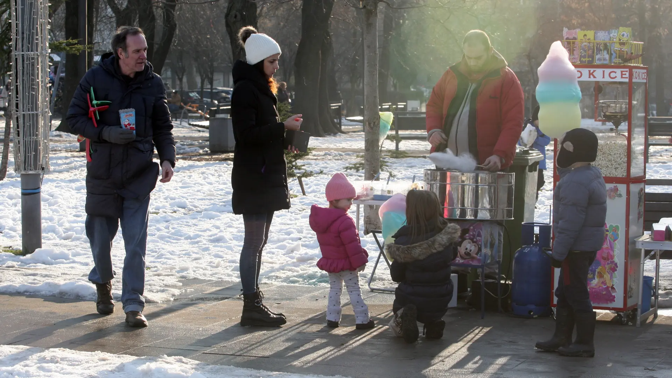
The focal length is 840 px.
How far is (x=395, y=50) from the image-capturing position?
152ft

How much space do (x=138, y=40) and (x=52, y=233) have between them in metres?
4.84

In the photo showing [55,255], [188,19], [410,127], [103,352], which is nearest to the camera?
[103,352]

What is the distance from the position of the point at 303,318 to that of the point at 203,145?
17.4 m

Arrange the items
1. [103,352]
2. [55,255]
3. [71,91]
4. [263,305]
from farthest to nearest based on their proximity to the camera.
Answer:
[71,91]
[55,255]
[263,305]
[103,352]

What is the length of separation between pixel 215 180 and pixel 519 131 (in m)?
9.27

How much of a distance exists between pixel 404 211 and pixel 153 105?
6.33 ft

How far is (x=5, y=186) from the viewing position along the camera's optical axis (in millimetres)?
13242

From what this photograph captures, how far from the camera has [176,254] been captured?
8750 millimetres

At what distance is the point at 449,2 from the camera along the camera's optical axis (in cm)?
1183

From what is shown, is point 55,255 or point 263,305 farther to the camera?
point 55,255

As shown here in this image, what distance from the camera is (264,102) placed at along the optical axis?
572cm

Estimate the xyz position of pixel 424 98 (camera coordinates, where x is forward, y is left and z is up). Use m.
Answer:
(60.66, -6.32, 6.52)

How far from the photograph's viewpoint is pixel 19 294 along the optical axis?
22.2 feet

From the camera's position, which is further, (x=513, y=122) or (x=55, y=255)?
(x=55, y=255)

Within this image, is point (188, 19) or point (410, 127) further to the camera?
point (188, 19)

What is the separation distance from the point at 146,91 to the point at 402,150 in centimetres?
1665

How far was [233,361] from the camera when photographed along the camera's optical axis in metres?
4.84

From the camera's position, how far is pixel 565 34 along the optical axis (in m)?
6.02

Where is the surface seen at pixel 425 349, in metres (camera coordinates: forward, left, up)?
(5.13, -0.54, -0.98)

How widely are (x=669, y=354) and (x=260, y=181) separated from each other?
2761mm

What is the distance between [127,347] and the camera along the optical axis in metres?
5.11

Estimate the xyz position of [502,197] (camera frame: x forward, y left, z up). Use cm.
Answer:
(588, -116, -6)
